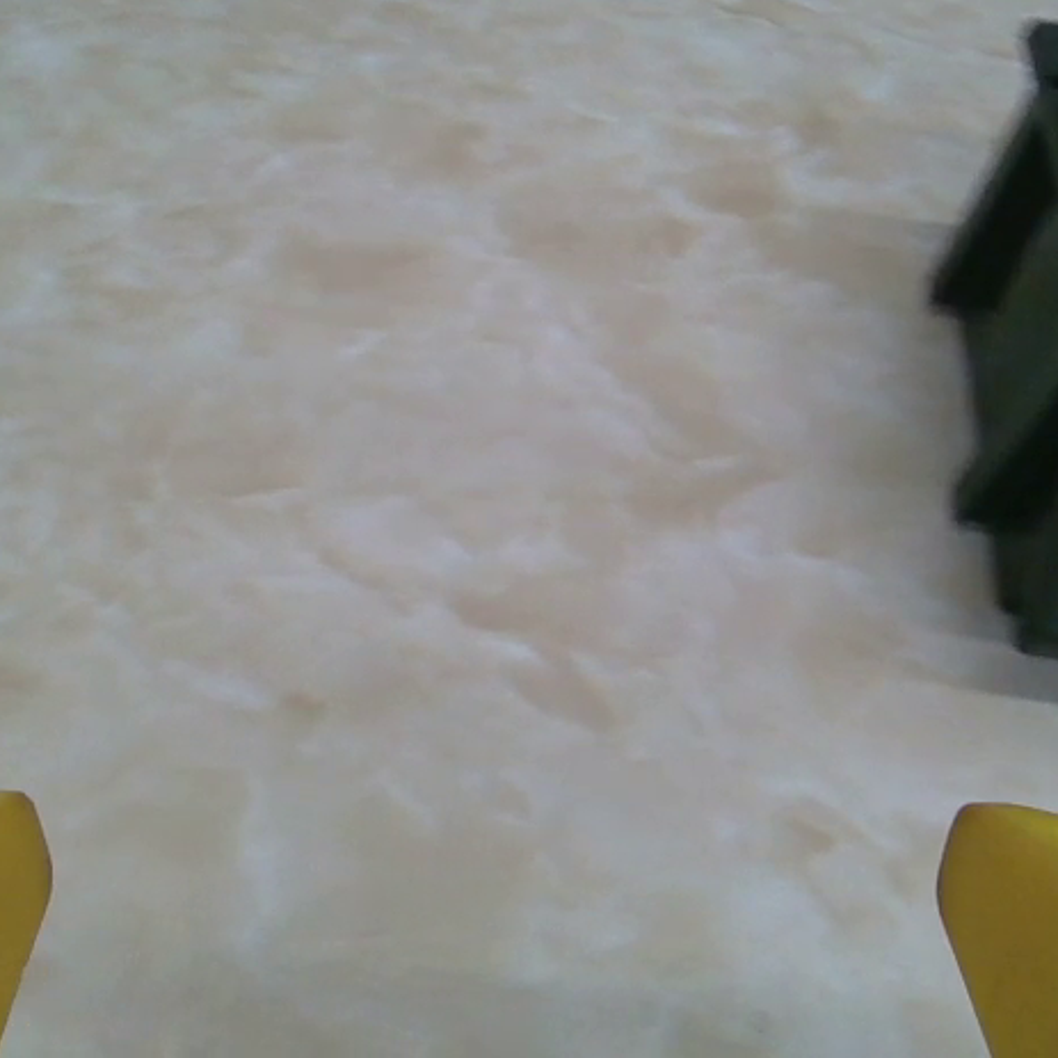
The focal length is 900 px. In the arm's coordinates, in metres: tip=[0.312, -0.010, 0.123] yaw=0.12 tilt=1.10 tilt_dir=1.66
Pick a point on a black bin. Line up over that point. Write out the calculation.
Black bin: pixel (1050, 419)
Going straight down, the gripper lands at: (467, 1014)
Gap right in the image ~ 0.134 m
Gap up in the image ~ 0.117 m
Image right, in the arm's axes = (cos(yaw), sin(yaw)) = (cos(0.12), sin(0.12)) = (0.993, 0.120)
Image up, in the arm's axes = (-sin(yaw), cos(yaw)) = (-0.120, 0.993)
Move = gap right * image right + gap up * image up = 0.134 * (0.993, 0.120) + 0.117 * (-0.120, 0.993) = (0.119, 0.132) m
Target = tip + move = (0.312, -0.010) + (0.119, 0.132) = (0.431, 0.122) m
Length of the move = sqrt(0.119**2 + 0.132**2) = 0.178 m
Lined up before the move (within 0.02 m)? 0.178 >= 0.02, so no
